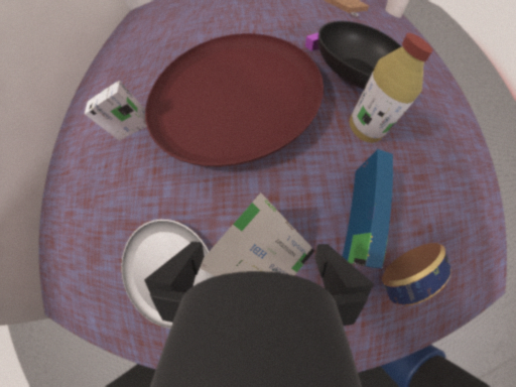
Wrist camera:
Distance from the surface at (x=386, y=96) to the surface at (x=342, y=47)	21.4 cm
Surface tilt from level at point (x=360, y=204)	90°
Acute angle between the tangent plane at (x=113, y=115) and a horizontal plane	90°
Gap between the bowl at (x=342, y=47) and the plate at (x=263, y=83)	1.6 cm
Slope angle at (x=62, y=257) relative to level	0°
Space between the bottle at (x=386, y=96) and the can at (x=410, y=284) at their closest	15.6 cm
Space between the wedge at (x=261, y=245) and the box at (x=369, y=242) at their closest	3.5 cm
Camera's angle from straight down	15°
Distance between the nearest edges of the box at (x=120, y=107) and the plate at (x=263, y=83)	1.1 cm
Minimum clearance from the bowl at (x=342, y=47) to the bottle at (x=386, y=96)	0.9 cm
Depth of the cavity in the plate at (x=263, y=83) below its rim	2.5 cm
